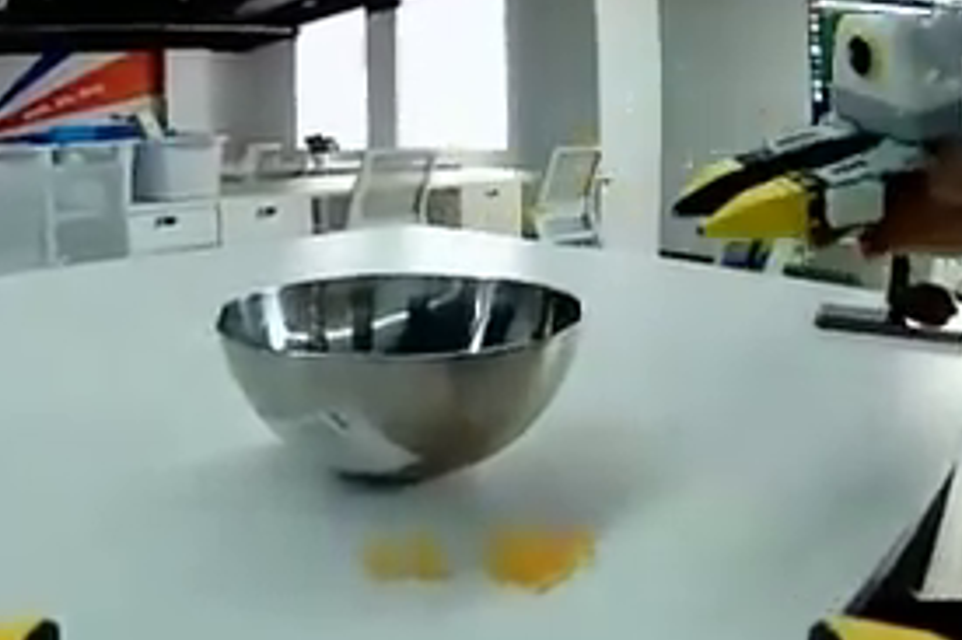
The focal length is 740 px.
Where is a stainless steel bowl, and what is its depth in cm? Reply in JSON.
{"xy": [393, 379], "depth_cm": 31.2}
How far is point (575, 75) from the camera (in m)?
4.664
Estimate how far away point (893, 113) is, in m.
0.338
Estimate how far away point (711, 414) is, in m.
0.470
